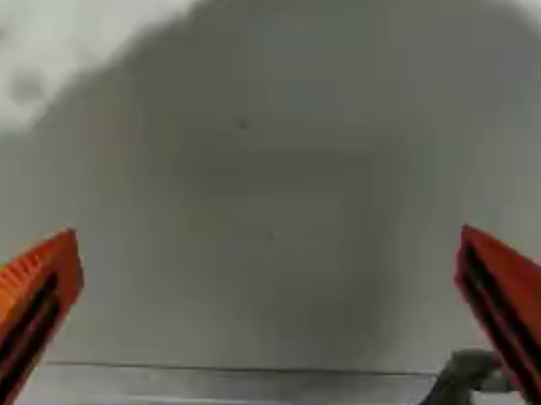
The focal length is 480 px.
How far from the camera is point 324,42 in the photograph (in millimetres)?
228

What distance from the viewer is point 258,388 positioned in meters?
0.368

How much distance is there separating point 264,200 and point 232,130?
4.9 centimetres

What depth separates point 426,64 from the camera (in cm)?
23.3

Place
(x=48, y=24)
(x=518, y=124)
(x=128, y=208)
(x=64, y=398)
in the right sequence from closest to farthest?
1. (x=48, y=24)
2. (x=518, y=124)
3. (x=128, y=208)
4. (x=64, y=398)

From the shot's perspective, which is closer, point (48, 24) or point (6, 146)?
point (48, 24)

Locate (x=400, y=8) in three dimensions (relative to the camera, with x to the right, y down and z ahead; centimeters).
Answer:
(6.2, -9.2, 21.7)

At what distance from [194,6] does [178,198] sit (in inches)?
4.51

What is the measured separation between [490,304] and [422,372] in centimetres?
23.4

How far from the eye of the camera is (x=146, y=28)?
0.736ft

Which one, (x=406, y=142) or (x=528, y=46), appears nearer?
(x=528, y=46)

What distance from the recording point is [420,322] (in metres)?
0.343

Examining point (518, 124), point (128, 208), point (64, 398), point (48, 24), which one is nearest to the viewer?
point (48, 24)

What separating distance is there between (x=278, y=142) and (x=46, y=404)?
262 millimetres

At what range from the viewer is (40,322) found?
0.523ft

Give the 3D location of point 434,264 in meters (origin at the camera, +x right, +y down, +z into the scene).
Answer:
(0.103, 0.037, 0.312)

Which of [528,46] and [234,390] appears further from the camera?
[234,390]

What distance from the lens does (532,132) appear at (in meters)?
0.256

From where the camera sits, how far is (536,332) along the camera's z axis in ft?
0.440

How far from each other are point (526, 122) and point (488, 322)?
136mm

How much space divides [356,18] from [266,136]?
0.078 m

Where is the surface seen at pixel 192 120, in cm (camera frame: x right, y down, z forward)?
(-4.2, -4.5, 25.4)

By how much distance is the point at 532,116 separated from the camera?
9.84 inches
